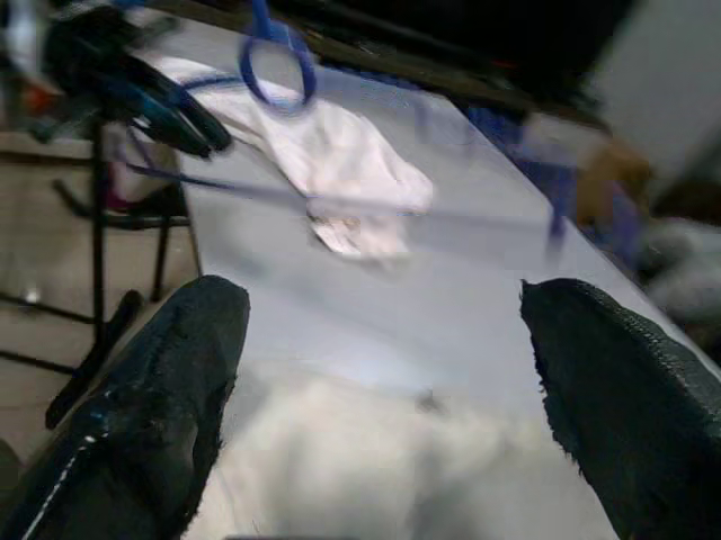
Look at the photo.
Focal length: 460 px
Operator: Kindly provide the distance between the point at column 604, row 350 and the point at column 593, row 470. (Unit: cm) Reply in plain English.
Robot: Just about 2.1 cm.
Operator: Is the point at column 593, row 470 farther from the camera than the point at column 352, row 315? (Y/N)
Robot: N
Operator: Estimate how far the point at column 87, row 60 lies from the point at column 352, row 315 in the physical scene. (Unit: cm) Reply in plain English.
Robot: Estimated: 31.4 cm.
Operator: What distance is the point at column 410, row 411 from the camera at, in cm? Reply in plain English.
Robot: 34.0 cm.
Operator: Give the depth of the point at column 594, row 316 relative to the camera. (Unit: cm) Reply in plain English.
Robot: Maybe 7.7 cm.
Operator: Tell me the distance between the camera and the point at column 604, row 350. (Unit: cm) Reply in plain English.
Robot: Roughly 7.4 cm.
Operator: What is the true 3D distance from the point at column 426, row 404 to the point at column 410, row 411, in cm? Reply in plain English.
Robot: I get 9.7 cm.
